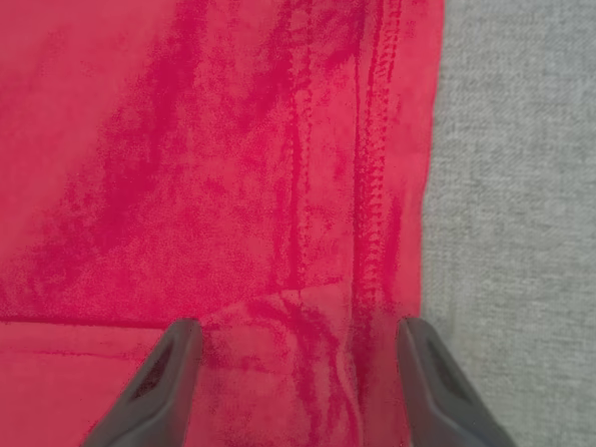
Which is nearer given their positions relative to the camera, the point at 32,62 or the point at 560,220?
the point at 560,220

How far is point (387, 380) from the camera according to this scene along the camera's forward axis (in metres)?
0.111

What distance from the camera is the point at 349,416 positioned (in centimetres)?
10.7

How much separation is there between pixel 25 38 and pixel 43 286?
0.250ft

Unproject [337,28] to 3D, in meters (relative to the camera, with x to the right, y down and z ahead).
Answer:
(0.010, -0.050, 0.135)

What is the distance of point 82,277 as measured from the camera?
0.129 metres

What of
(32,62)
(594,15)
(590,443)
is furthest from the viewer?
(32,62)

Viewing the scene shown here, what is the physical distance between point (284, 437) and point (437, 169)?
0.072 metres

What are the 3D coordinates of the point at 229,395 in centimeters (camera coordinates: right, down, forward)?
(-1.6, 4.0, 11.2)

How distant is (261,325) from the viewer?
11.5 centimetres

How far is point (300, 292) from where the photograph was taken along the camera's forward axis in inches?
4.58

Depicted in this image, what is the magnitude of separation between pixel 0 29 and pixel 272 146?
0.096 metres

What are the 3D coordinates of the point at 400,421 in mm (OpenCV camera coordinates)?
(23, 45, 108)

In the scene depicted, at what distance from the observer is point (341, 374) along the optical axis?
4.30 inches

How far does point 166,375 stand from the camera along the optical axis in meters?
0.086

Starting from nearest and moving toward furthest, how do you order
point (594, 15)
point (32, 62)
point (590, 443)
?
point (590, 443) → point (594, 15) → point (32, 62)

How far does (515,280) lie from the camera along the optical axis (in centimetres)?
11.1

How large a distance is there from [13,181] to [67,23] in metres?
0.050

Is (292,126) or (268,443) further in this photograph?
(292,126)

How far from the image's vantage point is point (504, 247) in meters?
0.114

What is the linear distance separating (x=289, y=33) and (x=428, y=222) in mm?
62

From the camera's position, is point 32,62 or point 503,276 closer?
point 503,276

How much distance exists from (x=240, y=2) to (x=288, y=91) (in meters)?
0.030
